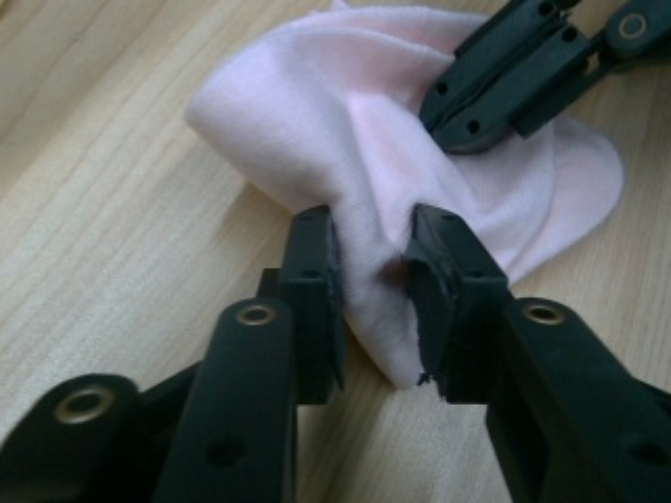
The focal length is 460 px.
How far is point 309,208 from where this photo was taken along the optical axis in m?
0.101

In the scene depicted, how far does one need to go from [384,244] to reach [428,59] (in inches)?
1.86

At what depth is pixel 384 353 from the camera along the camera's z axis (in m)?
0.093

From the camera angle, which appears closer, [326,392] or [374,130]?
[326,392]

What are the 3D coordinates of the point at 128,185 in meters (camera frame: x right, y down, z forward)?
(-0.053, -0.017, 0.118)

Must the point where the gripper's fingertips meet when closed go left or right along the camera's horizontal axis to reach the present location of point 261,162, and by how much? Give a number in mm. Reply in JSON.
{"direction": "left", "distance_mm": 27}

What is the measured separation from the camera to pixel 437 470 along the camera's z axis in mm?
99

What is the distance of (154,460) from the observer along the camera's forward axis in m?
0.059

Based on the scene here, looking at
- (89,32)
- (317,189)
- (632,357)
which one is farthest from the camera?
(89,32)

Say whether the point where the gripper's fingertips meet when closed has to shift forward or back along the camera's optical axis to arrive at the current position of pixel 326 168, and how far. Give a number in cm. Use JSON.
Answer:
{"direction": "back", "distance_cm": 1.8}

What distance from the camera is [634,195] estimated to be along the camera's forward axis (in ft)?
0.465

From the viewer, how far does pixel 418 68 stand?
0.110m

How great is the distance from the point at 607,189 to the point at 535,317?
8.1 cm

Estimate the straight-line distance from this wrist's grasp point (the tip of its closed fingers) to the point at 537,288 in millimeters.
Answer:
41

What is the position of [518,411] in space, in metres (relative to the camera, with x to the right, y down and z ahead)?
(0.027, 0.024, 0.066)

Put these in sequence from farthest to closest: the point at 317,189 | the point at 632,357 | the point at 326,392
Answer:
1. the point at 632,357
2. the point at 317,189
3. the point at 326,392

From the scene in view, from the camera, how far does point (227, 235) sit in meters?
0.116

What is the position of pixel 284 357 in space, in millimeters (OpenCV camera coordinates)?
(-7, 14, 62)

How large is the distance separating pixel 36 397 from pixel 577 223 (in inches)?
5.40

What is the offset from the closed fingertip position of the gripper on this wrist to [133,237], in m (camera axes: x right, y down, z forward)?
(-0.061, -0.005, 0.000)

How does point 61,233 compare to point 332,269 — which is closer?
point 332,269

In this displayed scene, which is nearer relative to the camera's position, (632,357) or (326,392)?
(326,392)

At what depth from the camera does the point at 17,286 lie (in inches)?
4.06

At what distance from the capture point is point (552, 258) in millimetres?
124

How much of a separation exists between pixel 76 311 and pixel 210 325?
0.030 metres

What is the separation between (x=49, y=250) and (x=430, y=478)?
101mm

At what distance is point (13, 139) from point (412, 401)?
0.121 meters
